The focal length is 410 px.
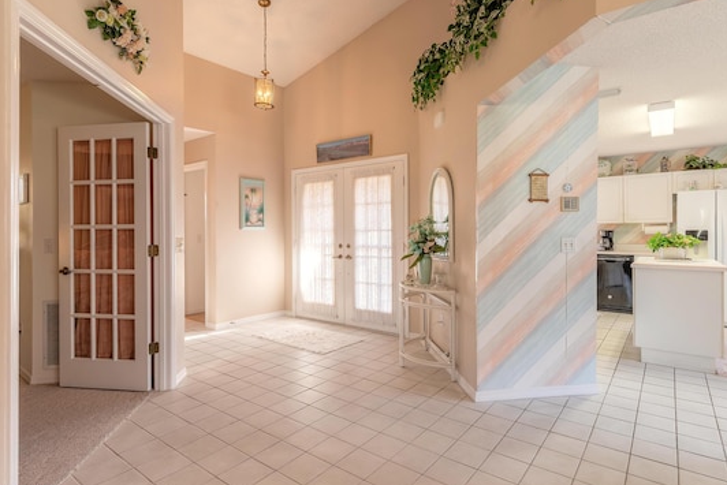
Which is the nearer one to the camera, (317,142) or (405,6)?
(405,6)

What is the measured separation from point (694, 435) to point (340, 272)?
3.78 metres

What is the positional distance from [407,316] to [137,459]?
2.87 metres

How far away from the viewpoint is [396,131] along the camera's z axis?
464 cm

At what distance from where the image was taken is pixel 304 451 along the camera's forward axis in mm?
2396

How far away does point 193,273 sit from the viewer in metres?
6.37

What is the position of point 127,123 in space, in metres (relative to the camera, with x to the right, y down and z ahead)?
(-1.83, -0.93, 3.25)

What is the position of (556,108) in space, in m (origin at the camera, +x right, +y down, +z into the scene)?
(1.46, -1.01, 2.99)

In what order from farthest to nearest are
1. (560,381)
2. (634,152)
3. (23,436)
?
(634,152) → (560,381) → (23,436)

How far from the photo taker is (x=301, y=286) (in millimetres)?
5807

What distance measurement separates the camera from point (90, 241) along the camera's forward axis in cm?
334

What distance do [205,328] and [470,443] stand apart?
392 cm

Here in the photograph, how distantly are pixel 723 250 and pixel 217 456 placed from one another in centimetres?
605

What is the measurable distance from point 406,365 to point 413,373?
0.65ft

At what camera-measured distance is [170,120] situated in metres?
3.22

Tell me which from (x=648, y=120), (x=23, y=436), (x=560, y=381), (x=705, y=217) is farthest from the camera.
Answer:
(x=705, y=217)

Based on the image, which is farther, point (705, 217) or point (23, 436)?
point (705, 217)

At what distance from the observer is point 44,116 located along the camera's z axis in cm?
343

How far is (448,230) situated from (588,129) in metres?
1.33

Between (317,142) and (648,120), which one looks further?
(317,142)

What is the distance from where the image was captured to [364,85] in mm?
4926

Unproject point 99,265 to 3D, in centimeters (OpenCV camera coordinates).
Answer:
(-208, 18, 335)

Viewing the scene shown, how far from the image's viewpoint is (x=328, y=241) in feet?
17.9
